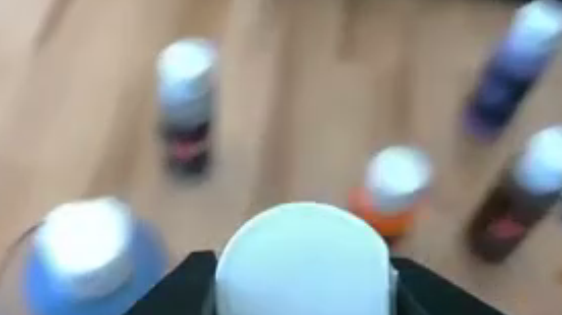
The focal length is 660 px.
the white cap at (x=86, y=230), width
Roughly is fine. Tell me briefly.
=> Best guess: 28 millimeters.
